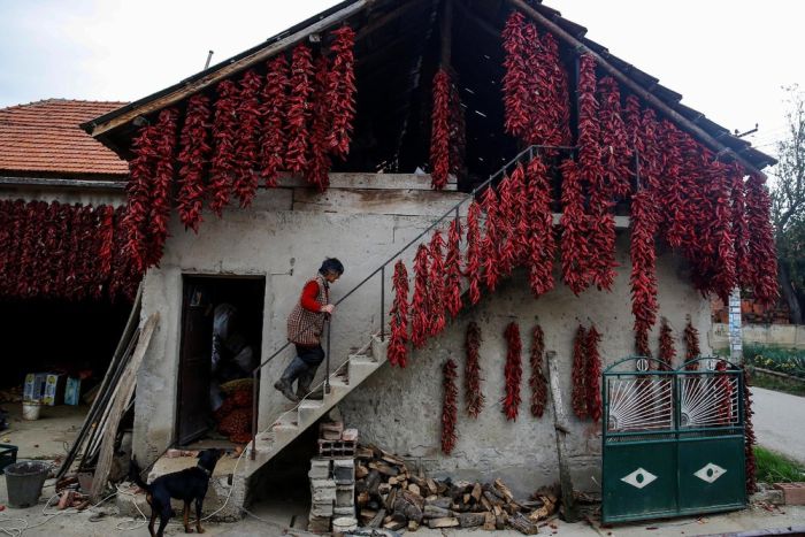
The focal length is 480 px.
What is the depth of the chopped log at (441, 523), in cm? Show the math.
Opposite edges: (427, 523), (458, 521)
Real size ~ 38.1 cm
Size in pixels = sqrt((458 - 427)**2 + (523 - 521)**2) = 31 px
Distance from the camera = focal length * real size / size in pixels = 480 * 38.1 / 31 = 589.9 cm
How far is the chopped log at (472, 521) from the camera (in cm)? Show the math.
Opposite edges: (457, 519), (485, 519)
Real size ~ 34.6 cm
Size in pixels = 485 - 457 = 28 px
Distance from the camera = focal length * real size / size in pixels = 480 * 34.6 / 28 = 593.1 cm
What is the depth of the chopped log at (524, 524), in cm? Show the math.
Opposite edges: (508, 516), (538, 532)
Real size ~ 41.6 cm
Size in pixels = sqrt((538 - 508)**2 + (532 - 516)**2) = 34 px
Distance from the camera = focal length * real size / size in pixels = 480 * 41.6 / 34 = 587.3 cm
